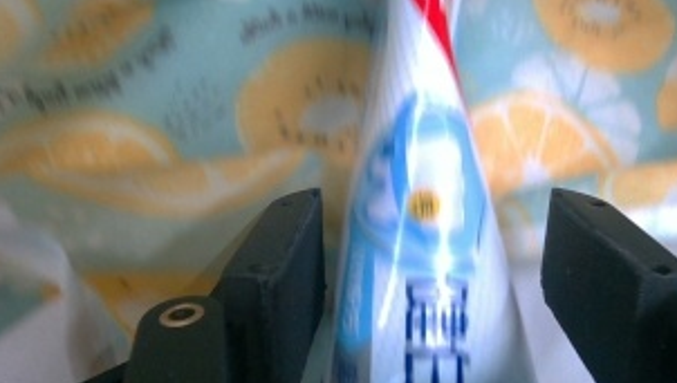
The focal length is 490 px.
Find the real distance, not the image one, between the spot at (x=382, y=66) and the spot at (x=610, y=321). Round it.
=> around 5 cm
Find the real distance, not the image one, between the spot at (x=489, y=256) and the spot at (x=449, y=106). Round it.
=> around 3 cm
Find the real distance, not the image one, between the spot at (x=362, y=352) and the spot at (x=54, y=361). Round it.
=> around 6 cm
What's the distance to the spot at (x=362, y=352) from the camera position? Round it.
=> around 7 cm
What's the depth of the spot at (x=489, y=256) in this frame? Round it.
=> around 8 cm
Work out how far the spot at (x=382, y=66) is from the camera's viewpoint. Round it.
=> around 8 cm
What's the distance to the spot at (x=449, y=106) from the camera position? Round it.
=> around 9 cm
